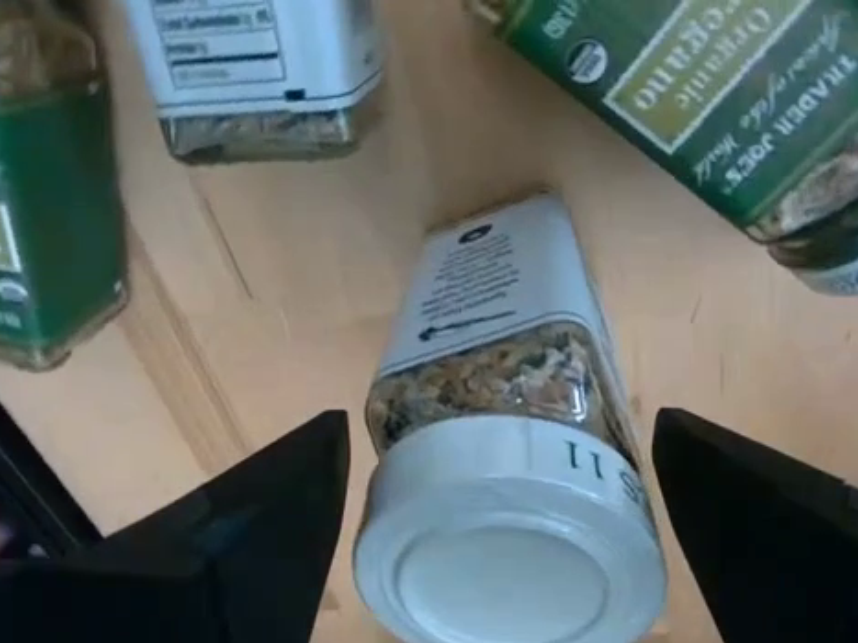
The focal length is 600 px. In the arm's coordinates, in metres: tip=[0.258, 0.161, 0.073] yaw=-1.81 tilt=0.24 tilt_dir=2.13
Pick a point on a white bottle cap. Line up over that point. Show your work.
White bottle cap: at (513, 570)
Going straight down, the gripper lands at: (506, 432)
Gap right in the picture ~ 0.004 m
Gap up in the picture ~ 0.002 m
Picture right, in the arm's axes = (cos(yaw), sin(yaw)) = (cos(-1.81), sin(-1.81)) = (-0.237, -0.972)
Picture up, in the arm's axes = (-sin(yaw), cos(yaw)) = (0.972, -0.237)
Move = gap right * picture right + gap up * picture up = 0.004 * (-0.237, -0.972) + 0.002 * (0.972, -0.237) = (0.001, -0.004) m
Target = tip + move = (0.258, 0.161) + (0.001, -0.004) = (0.259, 0.157) m
Distance to move = sqrt(0.001**2 + (-0.004)**2) = 0.004 m
Lined up to begin with (within 0.02 m)? 0.004 < 0.02, so yes
